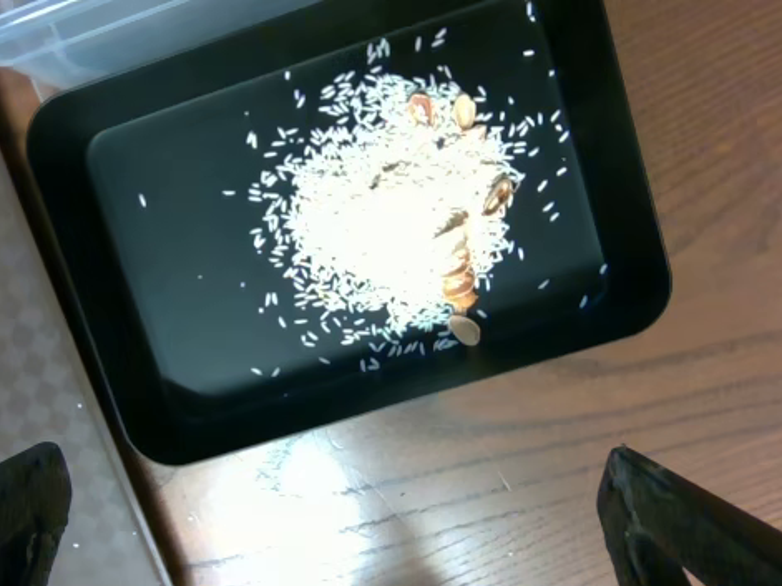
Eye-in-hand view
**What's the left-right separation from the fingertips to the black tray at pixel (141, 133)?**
Left by 10.1 cm.

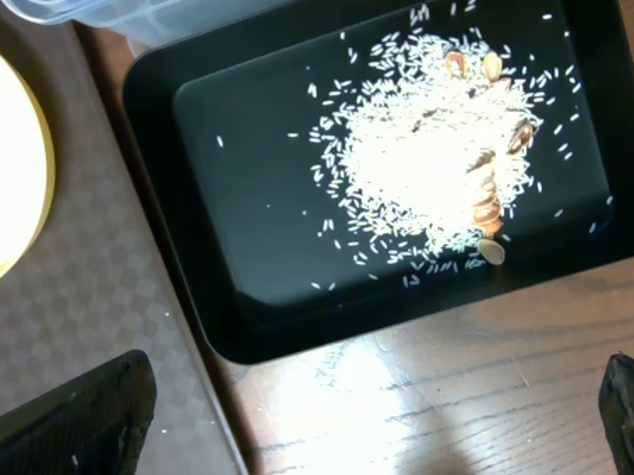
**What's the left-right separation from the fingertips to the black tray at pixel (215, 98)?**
Left by 10.1 cm.

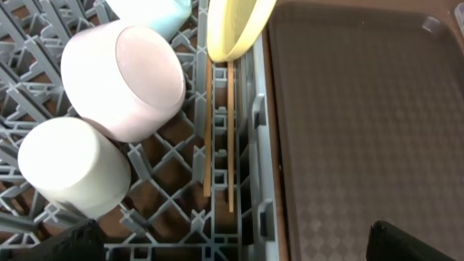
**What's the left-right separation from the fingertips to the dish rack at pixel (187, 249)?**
Left by 4.4 cm.

